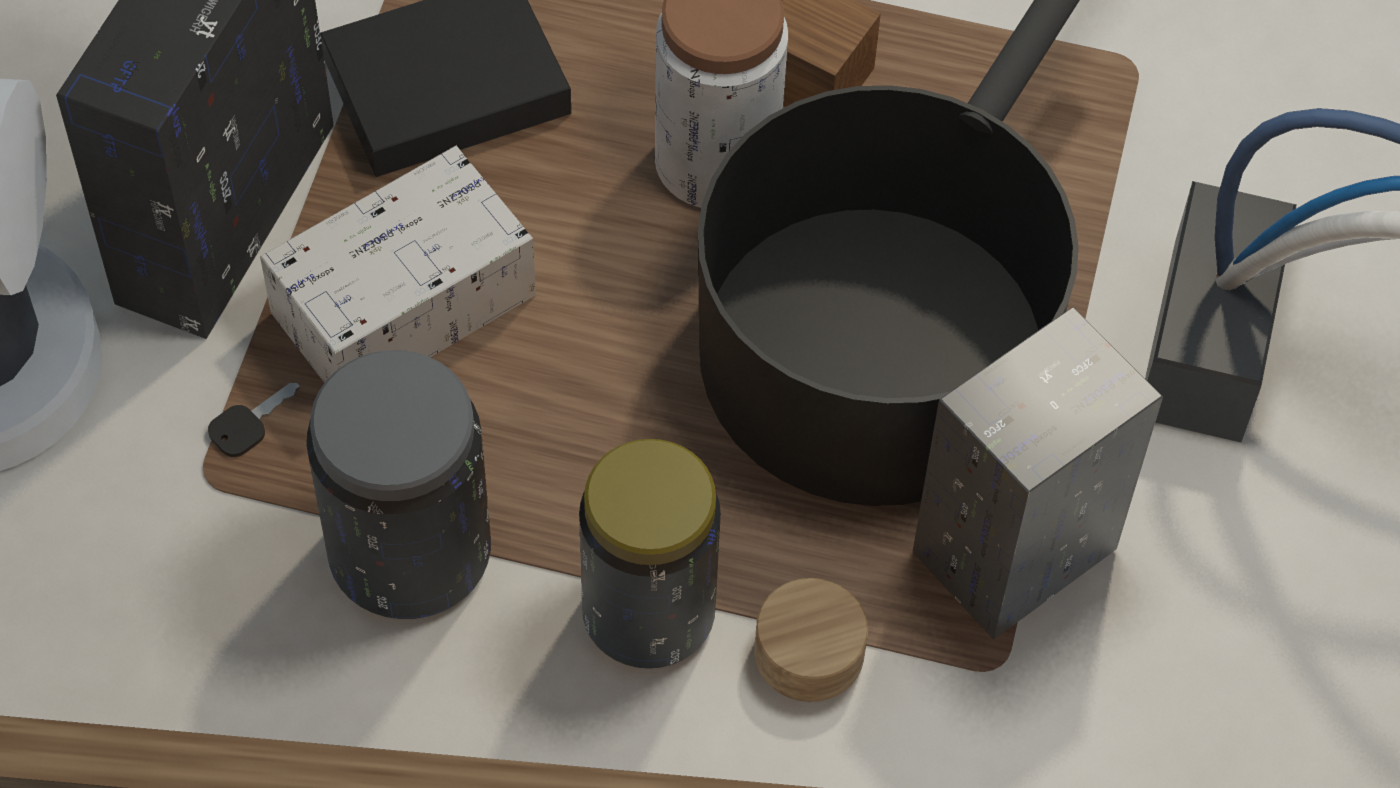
* **camera depth of the box at <1033, 471>:** 5 feet
* **nearest to cam (the jar at <649, 553>|the cube at <828, 46>):** the jar
* **nearest to cam (the surface at <916, 253>|the surface at <671, 575>):** the surface at <671, 575>
* **range the jar at <649, 553> to the surface at <916, 253>:** 1 foot
* **the cube at <828, 46> to the surface at <271, 265> straight line:** 1 foot
* **the surface at <530, 121> camera distance:** 6 feet
